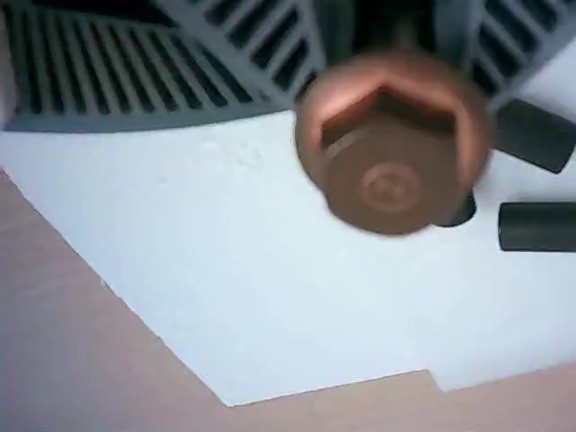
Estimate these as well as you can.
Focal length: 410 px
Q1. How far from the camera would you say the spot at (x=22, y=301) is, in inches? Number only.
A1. 9.0

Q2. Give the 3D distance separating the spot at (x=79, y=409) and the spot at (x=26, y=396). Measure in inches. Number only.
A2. 1.1

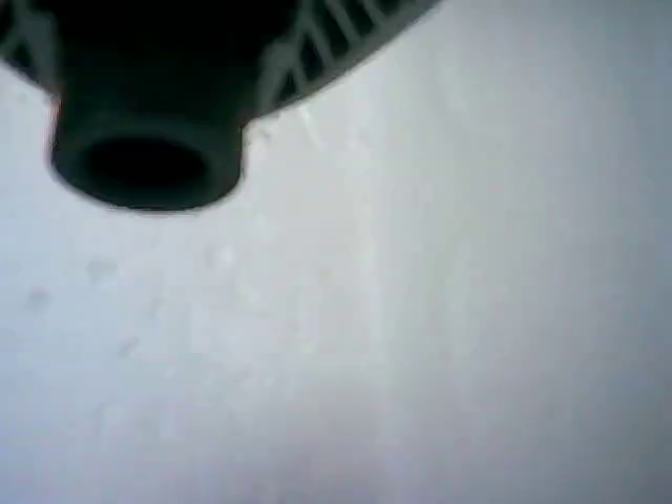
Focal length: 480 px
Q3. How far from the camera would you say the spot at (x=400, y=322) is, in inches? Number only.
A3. 9.4

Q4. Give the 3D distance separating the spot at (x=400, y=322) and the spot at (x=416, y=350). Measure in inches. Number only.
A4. 0.7

